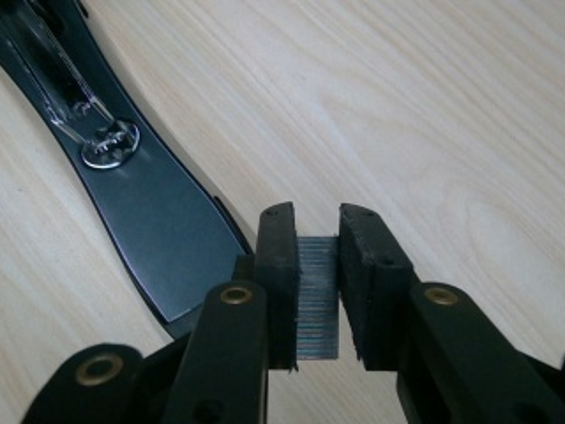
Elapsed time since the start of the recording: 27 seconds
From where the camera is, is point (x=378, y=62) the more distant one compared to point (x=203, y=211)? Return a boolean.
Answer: true
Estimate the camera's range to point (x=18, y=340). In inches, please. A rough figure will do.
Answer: 7
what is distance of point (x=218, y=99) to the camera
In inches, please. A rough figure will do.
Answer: 8
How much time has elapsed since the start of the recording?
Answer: 27 seconds
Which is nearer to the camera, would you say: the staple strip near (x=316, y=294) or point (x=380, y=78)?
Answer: staple strip near (x=316, y=294)
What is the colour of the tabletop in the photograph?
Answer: Light beige
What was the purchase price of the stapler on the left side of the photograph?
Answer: The photograph does not show what the stapler cost, so its price cannot be determined.
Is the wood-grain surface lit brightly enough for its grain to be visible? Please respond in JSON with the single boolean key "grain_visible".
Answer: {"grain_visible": true}
